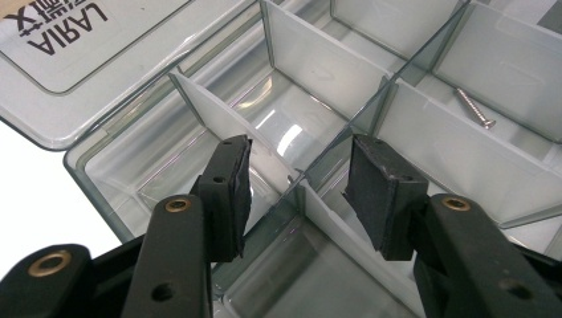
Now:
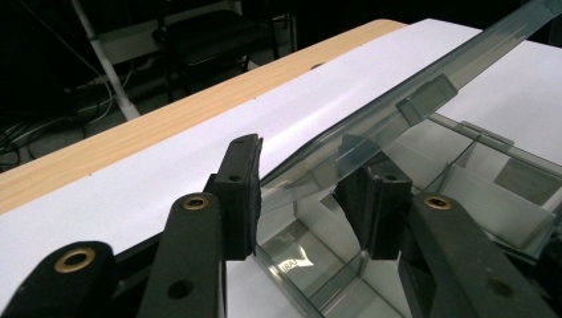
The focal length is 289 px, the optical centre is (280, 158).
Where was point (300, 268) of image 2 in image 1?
hidden
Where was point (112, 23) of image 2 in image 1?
out of view
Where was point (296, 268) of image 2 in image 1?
hidden
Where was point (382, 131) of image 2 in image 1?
moved
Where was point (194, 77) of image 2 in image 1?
out of view
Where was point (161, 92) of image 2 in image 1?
out of view
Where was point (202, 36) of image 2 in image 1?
out of view
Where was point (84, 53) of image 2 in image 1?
out of view
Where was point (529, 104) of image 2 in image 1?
out of view
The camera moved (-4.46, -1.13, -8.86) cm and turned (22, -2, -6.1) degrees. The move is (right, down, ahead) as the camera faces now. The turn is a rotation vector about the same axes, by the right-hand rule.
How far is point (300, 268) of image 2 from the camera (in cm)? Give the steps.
Match in image 1: hidden, so can't triangulate
Depth by eye ≈ 20.0 cm
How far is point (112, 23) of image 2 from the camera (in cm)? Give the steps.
Match in image 1: out of view, so can't triangulate
Depth by eye ≈ 131.3 cm
